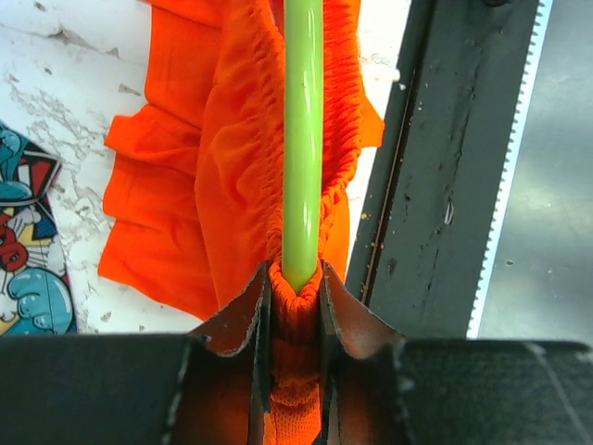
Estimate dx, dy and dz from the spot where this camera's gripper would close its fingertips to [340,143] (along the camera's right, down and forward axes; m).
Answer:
(0.019, -0.055, 0.017)

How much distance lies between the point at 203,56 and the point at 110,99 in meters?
0.095

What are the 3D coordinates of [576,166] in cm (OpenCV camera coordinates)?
(30.8, -6.4, 40.2)

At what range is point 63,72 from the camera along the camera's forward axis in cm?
32.7

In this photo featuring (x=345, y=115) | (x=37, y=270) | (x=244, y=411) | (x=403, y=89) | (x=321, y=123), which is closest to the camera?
(x=244, y=411)

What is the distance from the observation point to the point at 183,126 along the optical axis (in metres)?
0.326

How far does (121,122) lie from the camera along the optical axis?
1.033ft

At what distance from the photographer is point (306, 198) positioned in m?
0.111

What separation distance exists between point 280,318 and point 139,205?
24.7 cm

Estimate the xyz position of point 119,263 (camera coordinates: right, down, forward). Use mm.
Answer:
(-165, 36, 327)

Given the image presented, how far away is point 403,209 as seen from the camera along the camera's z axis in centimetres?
37.6

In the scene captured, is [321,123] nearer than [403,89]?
Yes

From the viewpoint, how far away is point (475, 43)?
15.02 inches

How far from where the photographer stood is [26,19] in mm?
322

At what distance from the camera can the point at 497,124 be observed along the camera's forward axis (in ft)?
1.267

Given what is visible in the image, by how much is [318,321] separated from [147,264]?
26.3 centimetres

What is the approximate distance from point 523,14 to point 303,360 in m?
0.452

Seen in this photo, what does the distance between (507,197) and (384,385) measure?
41.8cm

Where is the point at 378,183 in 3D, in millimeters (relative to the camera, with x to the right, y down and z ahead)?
(79, -42, 377)

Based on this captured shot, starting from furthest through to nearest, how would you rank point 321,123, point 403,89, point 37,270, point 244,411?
1. point 403,89
2. point 37,270
3. point 321,123
4. point 244,411

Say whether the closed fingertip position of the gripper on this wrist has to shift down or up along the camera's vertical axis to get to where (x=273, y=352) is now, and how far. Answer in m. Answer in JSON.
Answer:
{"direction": "down", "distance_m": 0.018}

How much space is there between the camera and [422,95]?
37.6 centimetres

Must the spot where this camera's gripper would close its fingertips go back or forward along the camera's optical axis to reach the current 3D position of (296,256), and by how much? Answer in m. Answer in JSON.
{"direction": "back", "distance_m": 0.034}

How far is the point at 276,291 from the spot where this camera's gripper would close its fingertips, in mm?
36

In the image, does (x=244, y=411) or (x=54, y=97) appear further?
(x=54, y=97)

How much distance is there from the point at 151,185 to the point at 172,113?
2.64 inches
